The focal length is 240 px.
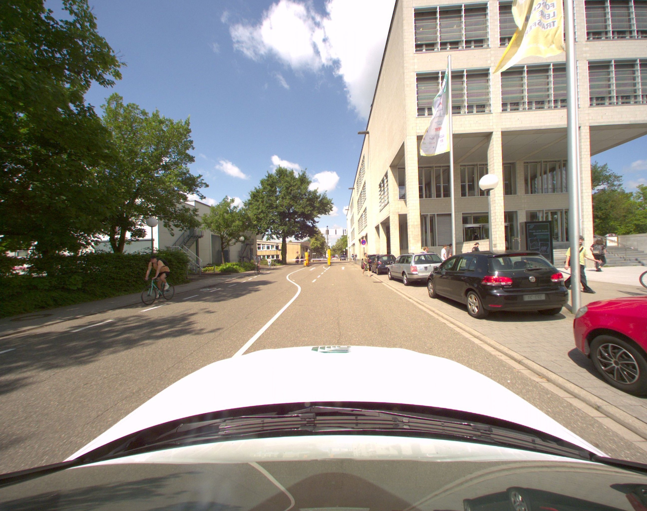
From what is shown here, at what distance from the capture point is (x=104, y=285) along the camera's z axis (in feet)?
34.2

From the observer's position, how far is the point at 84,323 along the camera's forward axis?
20.7 feet

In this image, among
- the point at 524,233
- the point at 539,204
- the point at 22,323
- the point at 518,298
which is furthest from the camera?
the point at 539,204

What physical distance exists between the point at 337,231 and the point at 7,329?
3261 centimetres

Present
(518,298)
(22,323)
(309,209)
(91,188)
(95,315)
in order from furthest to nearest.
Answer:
(309,209), (91,188), (95,315), (22,323), (518,298)

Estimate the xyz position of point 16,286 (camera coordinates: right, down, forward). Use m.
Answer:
(-9.73, 1.00, 7.57)

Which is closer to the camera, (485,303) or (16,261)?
(485,303)

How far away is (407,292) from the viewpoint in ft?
30.8

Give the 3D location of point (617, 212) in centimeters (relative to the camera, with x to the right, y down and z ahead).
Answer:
(4774, -677, 3987)

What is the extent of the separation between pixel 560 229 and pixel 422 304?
73.9ft

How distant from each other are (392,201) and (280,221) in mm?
29469

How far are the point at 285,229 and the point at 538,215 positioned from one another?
110 feet

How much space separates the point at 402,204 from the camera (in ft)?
69.5

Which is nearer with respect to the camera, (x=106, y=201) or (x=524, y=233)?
(x=106, y=201)

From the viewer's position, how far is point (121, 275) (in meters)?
11.0

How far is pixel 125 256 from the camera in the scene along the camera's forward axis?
37.2ft

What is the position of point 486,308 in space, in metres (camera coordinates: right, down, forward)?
(3.29, 1.11, 5.04)

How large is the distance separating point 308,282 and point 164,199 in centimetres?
1140

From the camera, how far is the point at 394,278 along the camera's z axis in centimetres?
1444

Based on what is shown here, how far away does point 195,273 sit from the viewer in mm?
23793

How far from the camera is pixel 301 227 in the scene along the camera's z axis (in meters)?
49.6

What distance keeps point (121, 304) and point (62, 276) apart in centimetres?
231

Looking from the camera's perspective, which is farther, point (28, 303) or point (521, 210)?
point (521, 210)
